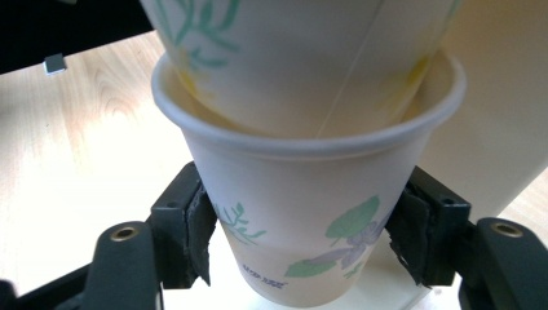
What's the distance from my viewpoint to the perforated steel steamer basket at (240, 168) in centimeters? I can't answer that: there isn't a perforated steel steamer basket in the photo.
Determine whether pixel (189, 257) is positioned at a distance of less than 10 cm from the camera. yes
depth of the lowest paper cup at (304, 218)
(Unit: centimeters) The camera is separated from the lowest paper cup at (304, 218) by 5.8 cm.
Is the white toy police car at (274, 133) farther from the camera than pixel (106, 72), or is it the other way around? I can't find the white toy police car in this picture.
